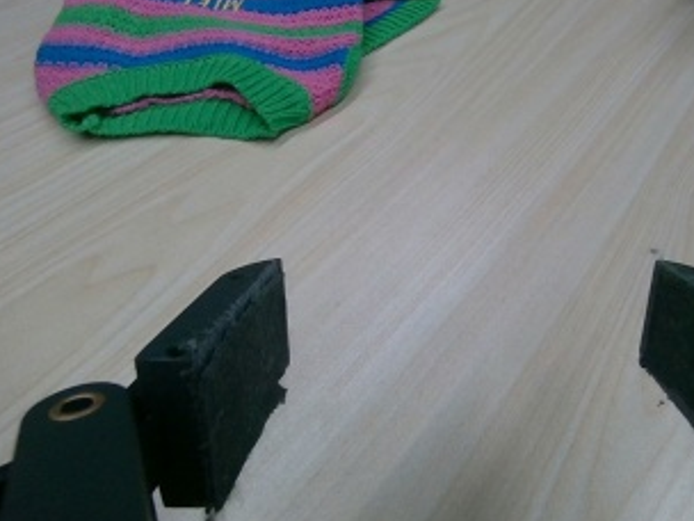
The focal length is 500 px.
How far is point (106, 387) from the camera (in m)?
0.067
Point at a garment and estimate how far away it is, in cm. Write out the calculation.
Pixel: (224, 60)
Endpoints: (37, 61), (359, 61)
Size in the image = 359 - 37 = 322 px
Real size ≈ 15.7 cm
Distance from the camera = focal length · real size / size in the image = 500 · 15.7 / 322 = 24.4 cm
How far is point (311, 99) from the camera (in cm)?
23.2
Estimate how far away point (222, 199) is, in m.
0.204
